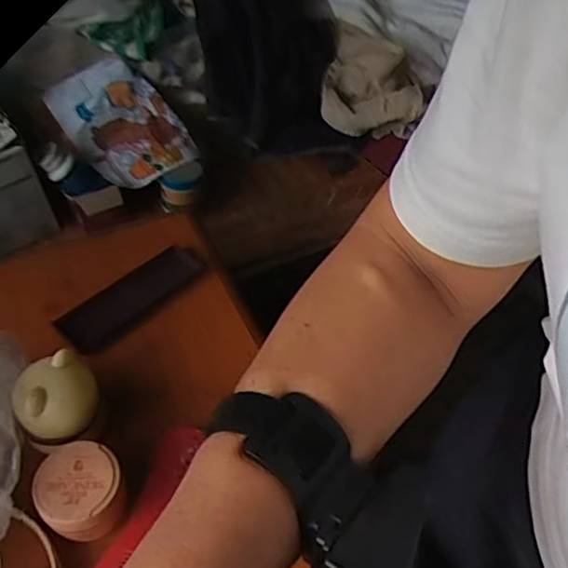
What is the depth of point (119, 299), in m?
0.613
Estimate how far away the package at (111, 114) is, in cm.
90.8
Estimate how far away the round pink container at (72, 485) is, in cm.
46.1
